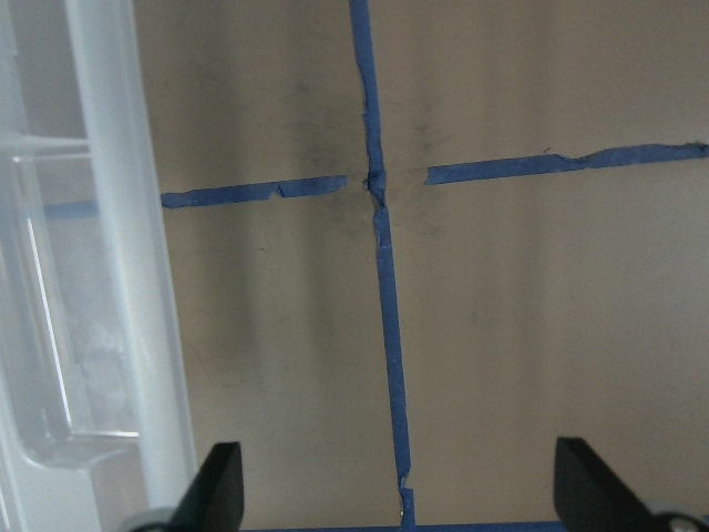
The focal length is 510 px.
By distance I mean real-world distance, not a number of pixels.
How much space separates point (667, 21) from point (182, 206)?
0.288m

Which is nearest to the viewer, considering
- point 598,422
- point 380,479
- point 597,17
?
point 597,17

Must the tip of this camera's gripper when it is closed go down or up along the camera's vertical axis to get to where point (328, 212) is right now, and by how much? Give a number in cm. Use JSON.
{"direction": "up", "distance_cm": 9.0}

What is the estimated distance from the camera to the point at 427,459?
0.339m

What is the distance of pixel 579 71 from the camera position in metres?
0.275

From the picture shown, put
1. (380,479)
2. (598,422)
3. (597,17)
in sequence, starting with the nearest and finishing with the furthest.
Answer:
1. (597,17)
2. (598,422)
3. (380,479)

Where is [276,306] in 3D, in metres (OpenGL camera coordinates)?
(-0.053, -0.028, -0.322)

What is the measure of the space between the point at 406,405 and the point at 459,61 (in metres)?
0.209

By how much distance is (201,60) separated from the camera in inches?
11.44

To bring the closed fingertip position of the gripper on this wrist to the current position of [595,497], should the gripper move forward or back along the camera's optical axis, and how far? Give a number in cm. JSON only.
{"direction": "back", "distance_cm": 4.0}

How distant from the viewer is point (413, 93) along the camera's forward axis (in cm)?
28.5

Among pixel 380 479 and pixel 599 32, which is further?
pixel 380 479

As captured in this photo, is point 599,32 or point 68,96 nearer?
point 599,32

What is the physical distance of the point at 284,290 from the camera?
31.9 centimetres

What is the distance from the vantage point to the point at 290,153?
0.298 m

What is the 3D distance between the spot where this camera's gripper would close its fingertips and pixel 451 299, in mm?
162

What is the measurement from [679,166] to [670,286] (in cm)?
6.9

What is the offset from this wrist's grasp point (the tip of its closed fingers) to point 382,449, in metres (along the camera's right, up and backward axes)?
(0.003, -0.064, -0.180)

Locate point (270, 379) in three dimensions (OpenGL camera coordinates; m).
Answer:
(-0.059, -0.076, -0.334)

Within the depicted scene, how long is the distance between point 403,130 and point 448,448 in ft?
0.671

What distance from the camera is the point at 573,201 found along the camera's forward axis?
292mm

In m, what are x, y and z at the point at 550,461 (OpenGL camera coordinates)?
(0.123, -0.129, -0.332)

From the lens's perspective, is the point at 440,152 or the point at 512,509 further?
the point at 512,509

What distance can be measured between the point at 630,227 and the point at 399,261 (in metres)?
0.134

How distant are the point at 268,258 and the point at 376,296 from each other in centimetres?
7.0

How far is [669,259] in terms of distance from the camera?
0.969ft

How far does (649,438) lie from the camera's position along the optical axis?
0.323 meters
